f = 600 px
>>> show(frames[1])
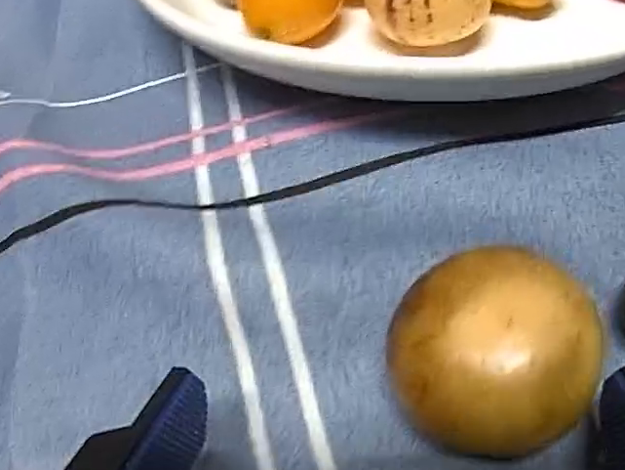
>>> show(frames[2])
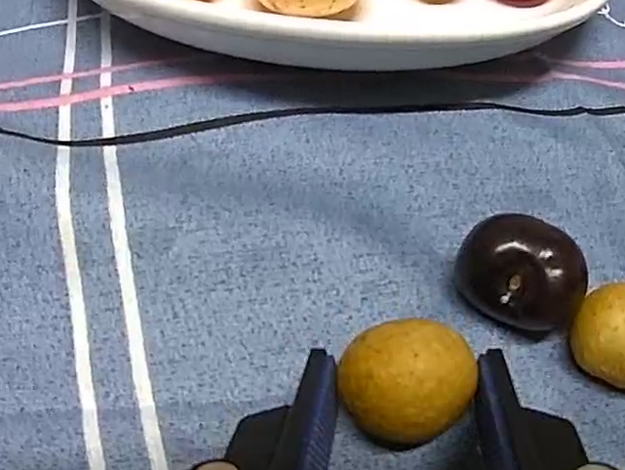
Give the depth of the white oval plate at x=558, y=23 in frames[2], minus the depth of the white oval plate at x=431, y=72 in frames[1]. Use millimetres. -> 30
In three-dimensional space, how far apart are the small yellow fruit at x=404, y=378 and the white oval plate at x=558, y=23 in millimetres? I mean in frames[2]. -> 124
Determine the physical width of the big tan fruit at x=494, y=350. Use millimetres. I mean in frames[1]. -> 44
